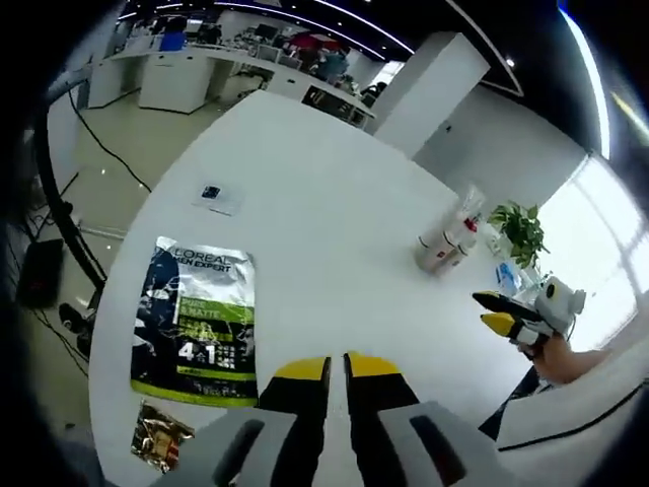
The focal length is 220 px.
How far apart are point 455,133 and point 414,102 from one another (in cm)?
114.0

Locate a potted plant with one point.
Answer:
(521, 227)

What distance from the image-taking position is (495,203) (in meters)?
2.076

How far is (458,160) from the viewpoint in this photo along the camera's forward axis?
2.577m

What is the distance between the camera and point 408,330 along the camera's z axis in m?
0.282

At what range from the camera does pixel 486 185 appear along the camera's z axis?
2192 millimetres

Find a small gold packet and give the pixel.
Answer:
(162, 444)

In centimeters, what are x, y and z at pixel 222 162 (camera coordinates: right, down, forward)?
(-18.5, -15.7, 29.6)

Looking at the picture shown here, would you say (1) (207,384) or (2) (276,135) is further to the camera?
(2) (276,135)

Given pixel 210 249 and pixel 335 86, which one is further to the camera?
pixel 335 86

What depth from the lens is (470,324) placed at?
0.381 m

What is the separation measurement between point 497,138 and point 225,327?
3.468m

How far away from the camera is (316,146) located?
0.510m

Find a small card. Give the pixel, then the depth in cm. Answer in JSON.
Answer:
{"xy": [219, 194], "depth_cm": 25.7}

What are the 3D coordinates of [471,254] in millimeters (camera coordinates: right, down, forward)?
(488, -12, 653)

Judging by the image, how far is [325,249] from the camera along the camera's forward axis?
296mm

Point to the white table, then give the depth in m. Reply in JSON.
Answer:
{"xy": [335, 214], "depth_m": 0.358}

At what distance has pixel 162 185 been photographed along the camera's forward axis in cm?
21.2

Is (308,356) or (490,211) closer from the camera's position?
(308,356)

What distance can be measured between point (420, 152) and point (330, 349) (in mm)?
3911

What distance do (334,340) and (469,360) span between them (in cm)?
28.7
